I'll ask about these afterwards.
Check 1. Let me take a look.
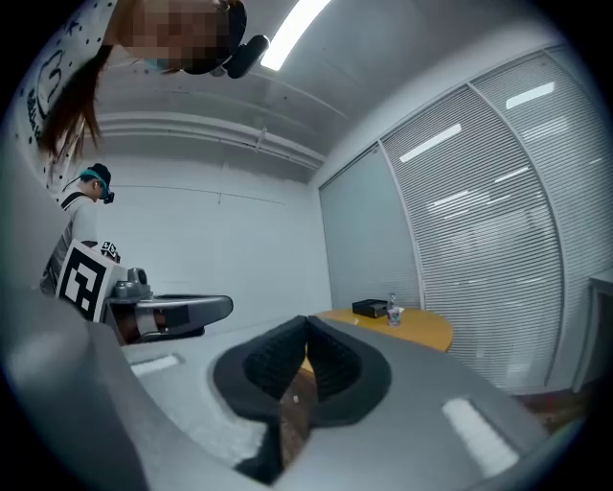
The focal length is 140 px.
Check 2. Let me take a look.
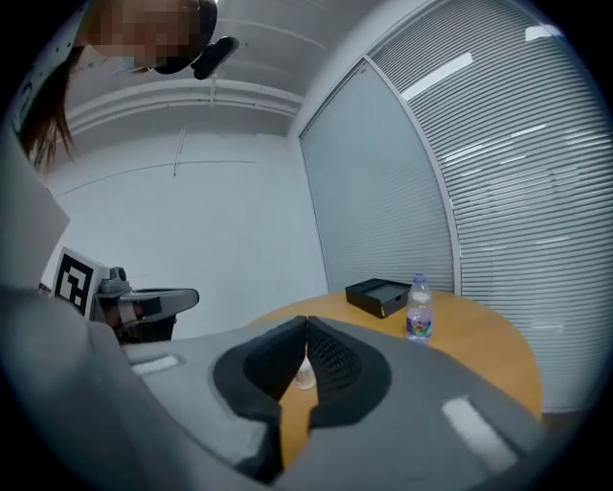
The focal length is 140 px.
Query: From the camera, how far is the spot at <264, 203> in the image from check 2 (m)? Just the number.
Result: 1.49
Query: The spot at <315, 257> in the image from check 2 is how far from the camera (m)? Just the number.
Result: 1.53
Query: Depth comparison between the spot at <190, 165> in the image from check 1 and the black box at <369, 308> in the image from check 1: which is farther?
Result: spot at <190, 165> in the image from check 1
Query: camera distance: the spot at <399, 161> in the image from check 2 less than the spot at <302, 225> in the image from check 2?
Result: Yes.
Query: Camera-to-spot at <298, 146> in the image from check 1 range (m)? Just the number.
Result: 1.79
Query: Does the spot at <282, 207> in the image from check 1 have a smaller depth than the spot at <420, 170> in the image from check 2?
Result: No.
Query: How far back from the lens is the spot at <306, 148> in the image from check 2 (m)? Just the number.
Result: 1.46
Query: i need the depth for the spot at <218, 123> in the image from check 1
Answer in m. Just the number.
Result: 1.25
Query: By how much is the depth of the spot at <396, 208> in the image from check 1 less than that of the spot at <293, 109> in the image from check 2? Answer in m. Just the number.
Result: 0.24
